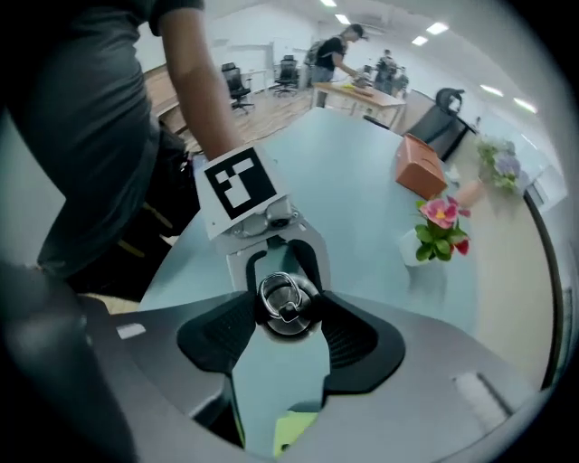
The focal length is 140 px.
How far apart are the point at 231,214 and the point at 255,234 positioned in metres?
0.034

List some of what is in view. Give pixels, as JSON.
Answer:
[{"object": "wire ring", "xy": [276, 292]}]

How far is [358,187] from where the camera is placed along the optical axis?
0.320 meters

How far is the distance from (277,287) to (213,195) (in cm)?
9.0

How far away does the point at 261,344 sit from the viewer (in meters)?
0.167

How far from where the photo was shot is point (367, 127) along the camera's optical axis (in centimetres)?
50.3

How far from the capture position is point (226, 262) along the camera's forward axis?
0.735 ft

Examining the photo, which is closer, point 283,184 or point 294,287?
point 294,287

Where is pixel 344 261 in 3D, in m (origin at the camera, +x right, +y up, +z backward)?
(0.099, -0.067, -0.236)

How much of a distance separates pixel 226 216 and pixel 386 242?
301mm

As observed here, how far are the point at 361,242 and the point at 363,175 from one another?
0.204m

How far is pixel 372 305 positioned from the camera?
0.197 feet

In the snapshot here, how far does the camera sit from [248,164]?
0.109 m

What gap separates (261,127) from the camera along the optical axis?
6.688 feet

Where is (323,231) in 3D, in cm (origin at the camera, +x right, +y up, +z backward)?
(6.4, -1.1, -26.3)

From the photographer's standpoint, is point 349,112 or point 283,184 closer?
point 283,184

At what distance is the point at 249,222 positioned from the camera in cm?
13.1

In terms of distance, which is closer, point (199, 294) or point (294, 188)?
point (199, 294)
